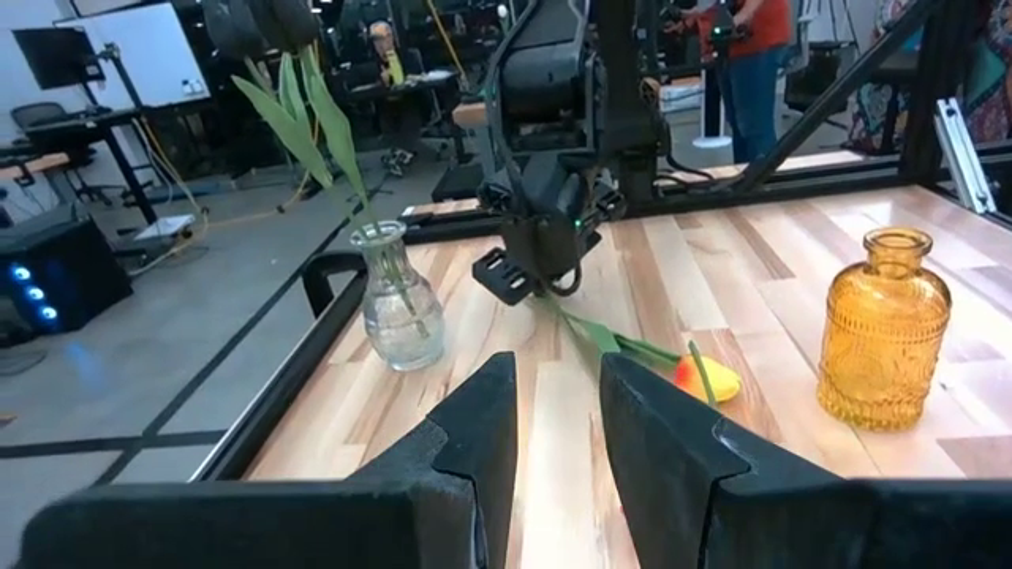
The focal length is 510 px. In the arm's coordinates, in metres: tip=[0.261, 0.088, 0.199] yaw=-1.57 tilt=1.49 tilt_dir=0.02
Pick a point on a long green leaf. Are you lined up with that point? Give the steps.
Long green leaf: at (301, 144)
Where the gripper would land if lowered vertically: below the image
Gap right in the image ~ -0.178 m
Gap up in the image ~ 0.322 m
Image right, in the arm's axes = (cos(yaw), sin(yaw)) = (cos(-1.57), sin(-1.57)) = (0.001, -1.000)
Image up, in the arm's axes = (-sin(yaw), cos(yaw)) = (1.000, 0.001)
Move = gap right * image right + gap up * image up = -0.178 * (0.001, -1.000) + 0.322 * (1.000, 0.001) = (0.322, 0.178) m
Goal = tip + move = (0.261, 0.088) + (0.322, 0.178) = (0.583, 0.266) m
Length of the move = sqrt(0.322**2 + 0.178**2) = 0.368 m
Lined up (within 0.02 m)? 0.368 >= 0.02, so no
